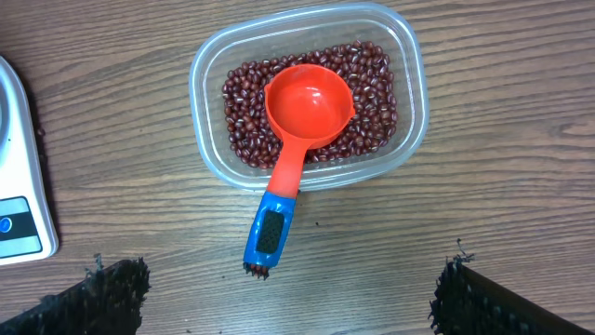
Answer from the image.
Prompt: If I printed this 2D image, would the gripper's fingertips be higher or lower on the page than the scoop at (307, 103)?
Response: lower

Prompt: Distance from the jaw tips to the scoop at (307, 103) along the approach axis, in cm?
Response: about 16.8 centimeters

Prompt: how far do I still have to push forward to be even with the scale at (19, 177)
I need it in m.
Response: about 0.171 meters

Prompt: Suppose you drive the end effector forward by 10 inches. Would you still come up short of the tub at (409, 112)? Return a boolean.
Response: false

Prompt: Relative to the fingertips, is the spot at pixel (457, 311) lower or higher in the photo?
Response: lower

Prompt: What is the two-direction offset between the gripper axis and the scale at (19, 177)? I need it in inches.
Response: left: 10.0 inches; down: 2.0 inches

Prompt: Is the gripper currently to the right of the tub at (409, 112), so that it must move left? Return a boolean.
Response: false

